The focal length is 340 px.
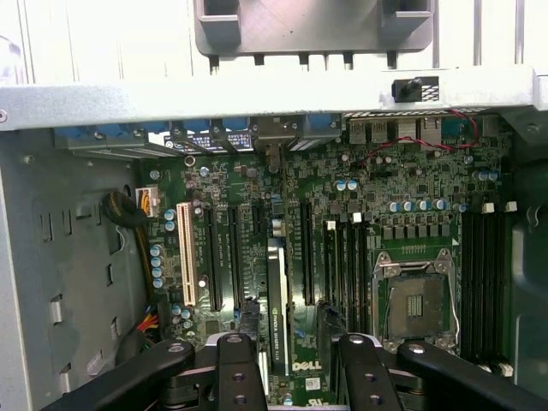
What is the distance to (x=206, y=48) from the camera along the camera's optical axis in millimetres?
289

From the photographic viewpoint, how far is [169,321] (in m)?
0.29

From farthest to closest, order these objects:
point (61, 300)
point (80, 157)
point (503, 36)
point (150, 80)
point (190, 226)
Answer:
point (503, 36) > point (190, 226) > point (80, 157) > point (61, 300) > point (150, 80)

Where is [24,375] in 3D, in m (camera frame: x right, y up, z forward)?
(-0.111, -0.074, 0.148)

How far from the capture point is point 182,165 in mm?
284

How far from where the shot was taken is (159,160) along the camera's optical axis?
0.28 metres

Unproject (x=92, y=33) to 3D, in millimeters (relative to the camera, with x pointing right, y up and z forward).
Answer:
(-159, 154, 292)

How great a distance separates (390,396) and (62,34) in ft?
1.18

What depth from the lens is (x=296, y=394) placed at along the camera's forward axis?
307mm

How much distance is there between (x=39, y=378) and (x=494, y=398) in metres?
0.18

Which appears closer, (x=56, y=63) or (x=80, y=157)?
(x=80, y=157)

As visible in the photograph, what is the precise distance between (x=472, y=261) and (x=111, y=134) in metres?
0.30

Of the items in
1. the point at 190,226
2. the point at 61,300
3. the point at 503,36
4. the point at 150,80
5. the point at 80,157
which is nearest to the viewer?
the point at 150,80

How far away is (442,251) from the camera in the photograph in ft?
0.98

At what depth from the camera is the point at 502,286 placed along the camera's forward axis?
304mm

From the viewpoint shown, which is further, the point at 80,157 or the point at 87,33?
the point at 87,33

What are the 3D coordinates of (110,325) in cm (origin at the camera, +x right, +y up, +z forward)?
(-11.2, -8.0, 22.9)

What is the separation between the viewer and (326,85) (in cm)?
13.6

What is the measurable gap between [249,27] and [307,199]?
157 millimetres

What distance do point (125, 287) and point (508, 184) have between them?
1.095ft

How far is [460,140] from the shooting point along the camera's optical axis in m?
0.29

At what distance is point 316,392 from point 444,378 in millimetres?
254

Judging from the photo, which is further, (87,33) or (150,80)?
(87,33)
